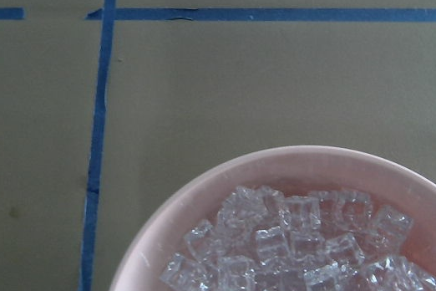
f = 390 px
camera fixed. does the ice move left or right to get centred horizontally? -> Left.
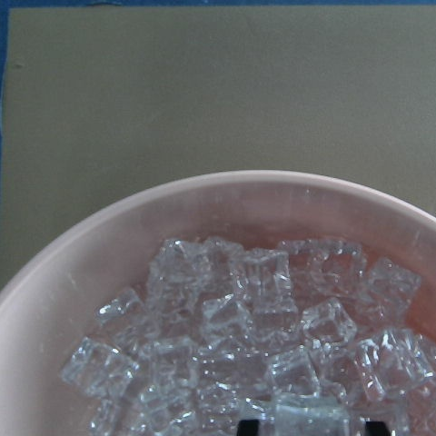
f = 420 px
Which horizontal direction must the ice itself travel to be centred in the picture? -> Right.
